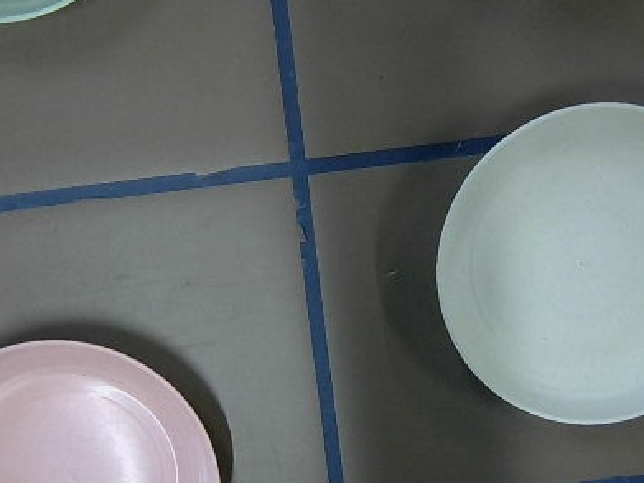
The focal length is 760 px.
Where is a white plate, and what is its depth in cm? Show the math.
Position in the image: (598, 257)
Endpoints: (597, 104), (597, 422)
Size in pixels = 422 - 104 = 318 px
True size ≈ 20.2 cm
Distance = focal length · true size / size in pixels = 760 · 20.2 / 318 = 48.3 cm
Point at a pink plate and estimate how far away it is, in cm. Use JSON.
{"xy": [50, 444], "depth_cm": 50.4}
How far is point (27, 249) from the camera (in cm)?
48.6
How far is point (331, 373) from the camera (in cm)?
50.6
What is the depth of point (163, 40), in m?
0.467
